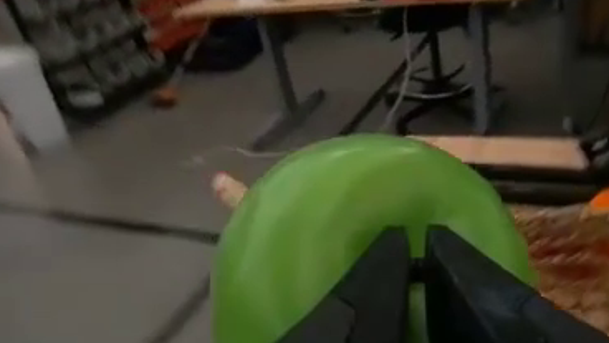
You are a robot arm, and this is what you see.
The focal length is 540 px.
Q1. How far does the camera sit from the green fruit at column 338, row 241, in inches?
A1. 4.2 inches

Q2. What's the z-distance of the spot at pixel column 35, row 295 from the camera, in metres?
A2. 2.459 metres

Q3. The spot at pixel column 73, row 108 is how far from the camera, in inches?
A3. 168.8 inches

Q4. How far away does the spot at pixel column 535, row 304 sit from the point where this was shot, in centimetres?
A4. 6.9 centimetres

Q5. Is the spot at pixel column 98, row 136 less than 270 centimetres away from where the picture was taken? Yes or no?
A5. no

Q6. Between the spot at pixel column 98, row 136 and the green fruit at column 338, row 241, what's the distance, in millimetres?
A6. 4113 millimetres

